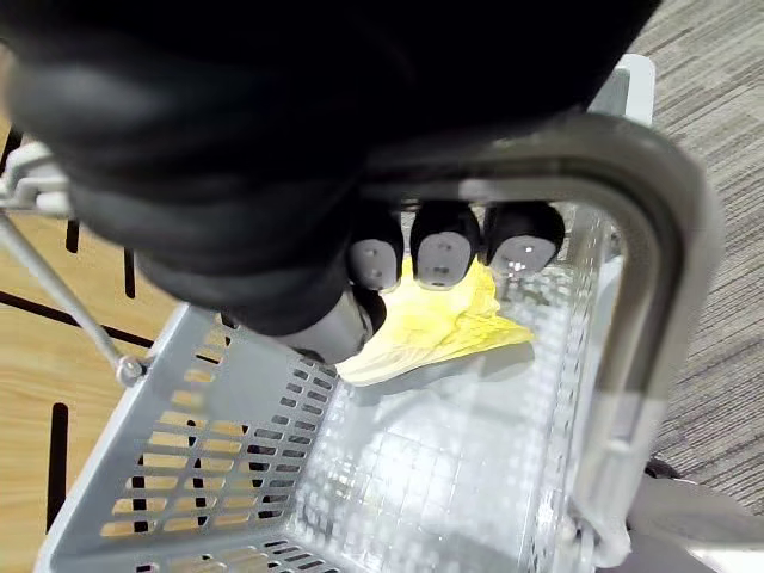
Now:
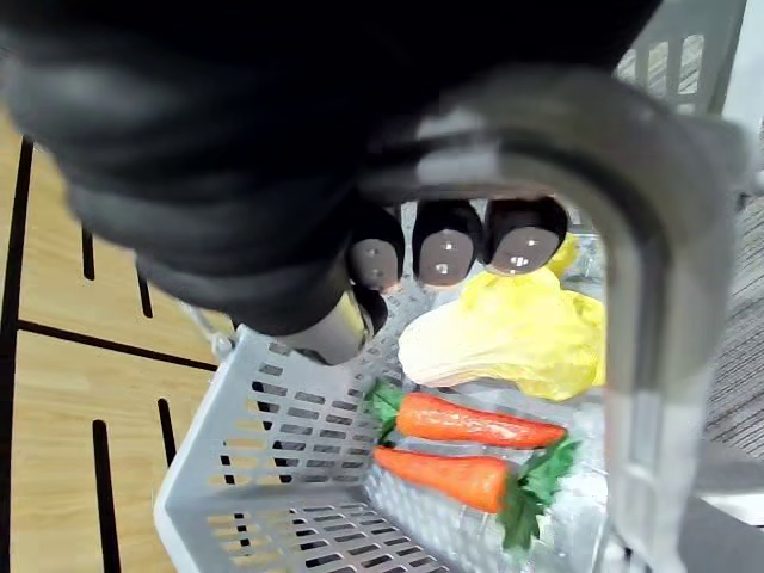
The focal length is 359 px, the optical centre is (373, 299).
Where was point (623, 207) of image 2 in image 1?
on the gripper
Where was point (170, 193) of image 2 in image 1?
on the gripper
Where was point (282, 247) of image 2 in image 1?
on the gripper
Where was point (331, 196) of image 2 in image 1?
on the gripper
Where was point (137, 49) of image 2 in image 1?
on the gripper
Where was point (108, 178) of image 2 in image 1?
on the gripper
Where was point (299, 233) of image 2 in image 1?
on the gripper
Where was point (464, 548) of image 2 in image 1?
out of view
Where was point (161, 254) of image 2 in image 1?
on the gripper
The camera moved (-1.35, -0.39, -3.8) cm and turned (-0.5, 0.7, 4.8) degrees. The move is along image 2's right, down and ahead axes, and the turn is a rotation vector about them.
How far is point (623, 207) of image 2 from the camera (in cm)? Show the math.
Same point in image 1: it moves with the camera, so can't triangulate
Depth ≈ 5.2 cm
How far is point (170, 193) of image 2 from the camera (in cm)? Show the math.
Same point in image 1: it moves with the camera, so can't triangulate
Depth ≈ 5.2 cm
